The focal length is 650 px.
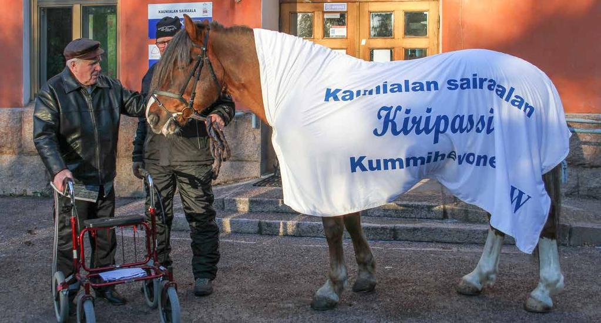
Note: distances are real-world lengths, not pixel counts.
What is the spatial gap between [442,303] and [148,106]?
2.52 meters

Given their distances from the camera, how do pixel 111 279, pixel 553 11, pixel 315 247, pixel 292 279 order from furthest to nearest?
pixel 553 11, pixel 315 247, pixel 292 279, pixel 111 279

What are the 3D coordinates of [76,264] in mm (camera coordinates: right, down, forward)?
(-1423, 655, 4141)

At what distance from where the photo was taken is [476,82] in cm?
443

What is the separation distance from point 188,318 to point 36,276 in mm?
1813

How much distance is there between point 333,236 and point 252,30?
1.57 metres

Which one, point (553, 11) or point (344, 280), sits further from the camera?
point (553, 11)

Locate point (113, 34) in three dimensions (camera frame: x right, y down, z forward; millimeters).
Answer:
(-2821, -1920, 9836)

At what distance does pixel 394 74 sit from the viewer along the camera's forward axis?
446 cm

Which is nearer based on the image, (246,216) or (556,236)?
(556,236)

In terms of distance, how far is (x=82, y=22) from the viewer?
9.98 m

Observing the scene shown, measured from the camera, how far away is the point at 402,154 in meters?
4.38

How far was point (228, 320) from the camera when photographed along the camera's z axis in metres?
4.44

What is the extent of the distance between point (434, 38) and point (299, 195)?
5.55 meters

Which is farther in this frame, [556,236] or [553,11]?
[553,11]

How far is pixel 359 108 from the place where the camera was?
433cm

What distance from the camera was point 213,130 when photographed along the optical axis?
4535 millimetres

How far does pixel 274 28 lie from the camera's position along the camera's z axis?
31.1ft

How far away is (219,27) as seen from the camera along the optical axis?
455 centimetres

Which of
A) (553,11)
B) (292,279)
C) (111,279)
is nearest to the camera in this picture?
(111,279)

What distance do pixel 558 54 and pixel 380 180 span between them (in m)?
5.03

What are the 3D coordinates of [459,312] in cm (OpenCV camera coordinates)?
(111, 106, 457)

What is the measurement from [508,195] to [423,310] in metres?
1.01
